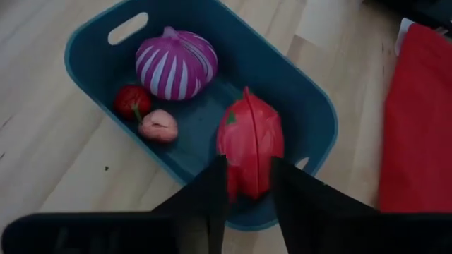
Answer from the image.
**How would the gripper need to translate, in its own coordinates, for its tips to touch the blue tupperware at (255, 67)?**
right: 1 centimetre, then up: 4 centimetres, then forward: 8 centimetres

